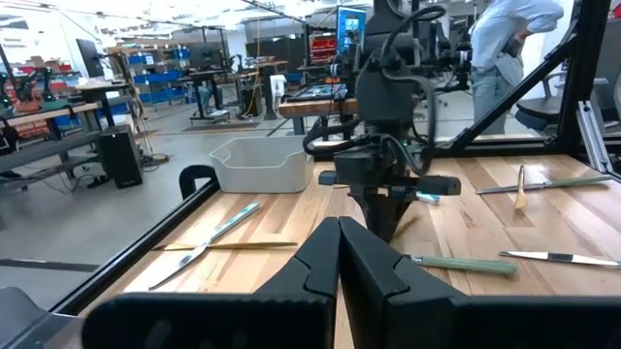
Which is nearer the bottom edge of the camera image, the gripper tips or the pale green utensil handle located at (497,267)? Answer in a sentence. The pale green utensil handle located at (497,267) is closer to the bottom edge than the gripper tips.
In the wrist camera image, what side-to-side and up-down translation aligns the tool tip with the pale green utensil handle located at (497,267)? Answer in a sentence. The sideways and vertical offset from the gripper's axis to the pale green utensil handle located at (497,267) is 191 millimetres right and 153 millimetres down.
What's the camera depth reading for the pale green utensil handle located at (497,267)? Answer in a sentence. Relative to the camera, the pale green utensil handle located at (497,267) sits at a depth of 341 millimetres.
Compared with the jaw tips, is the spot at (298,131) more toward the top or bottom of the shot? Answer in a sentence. The spot at (298,131) is closer to the top edge than the jaw tips.
